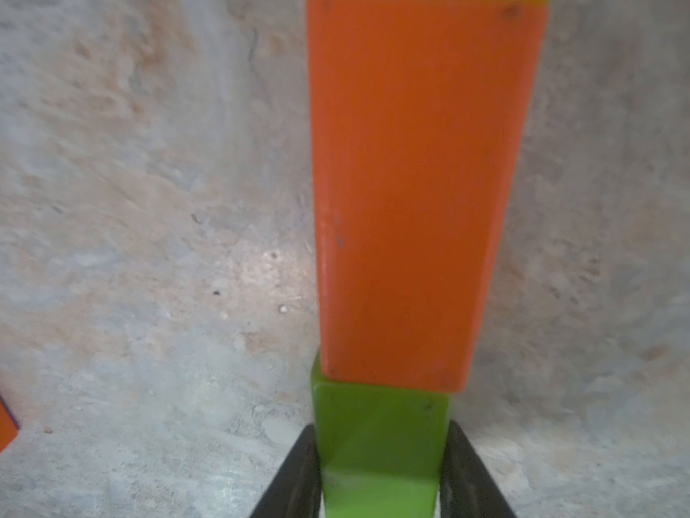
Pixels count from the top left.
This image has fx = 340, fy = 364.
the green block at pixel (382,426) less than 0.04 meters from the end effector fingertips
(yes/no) Yes.
